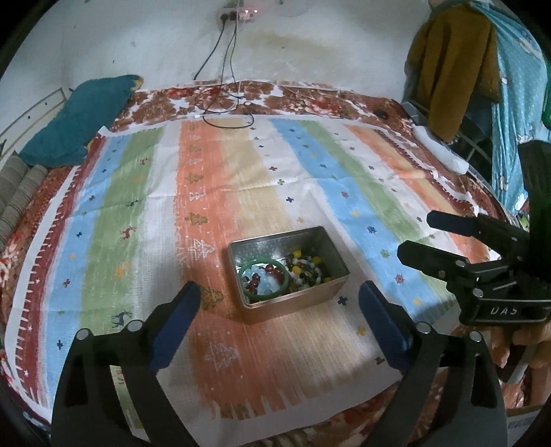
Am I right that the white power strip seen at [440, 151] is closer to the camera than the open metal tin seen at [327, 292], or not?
Nope.
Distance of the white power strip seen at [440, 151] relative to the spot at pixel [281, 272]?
Approximately 108.9cm.
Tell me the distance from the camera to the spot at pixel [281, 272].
Roughly 31.0cm from the viewpoint.
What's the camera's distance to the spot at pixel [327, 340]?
Depth: 25.0cm.
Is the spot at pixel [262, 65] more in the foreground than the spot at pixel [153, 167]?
Nope.
